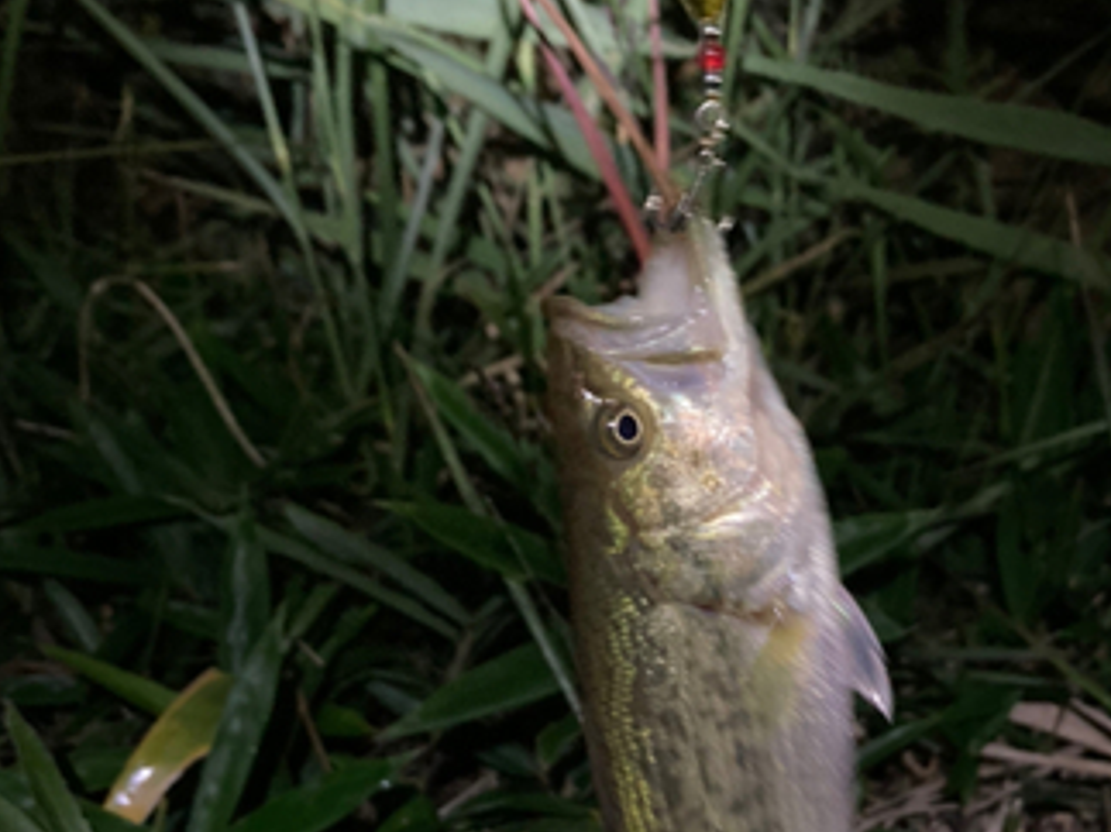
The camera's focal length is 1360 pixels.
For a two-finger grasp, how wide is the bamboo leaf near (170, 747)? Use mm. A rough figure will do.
16
